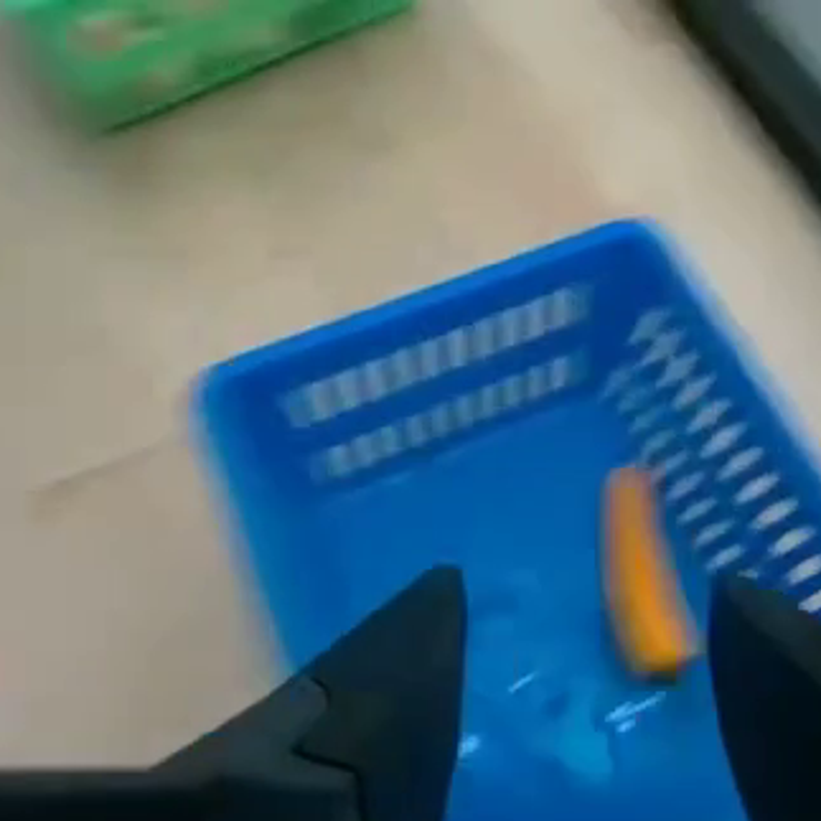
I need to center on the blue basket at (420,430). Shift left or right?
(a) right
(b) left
b

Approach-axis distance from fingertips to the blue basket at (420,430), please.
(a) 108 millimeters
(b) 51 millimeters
a

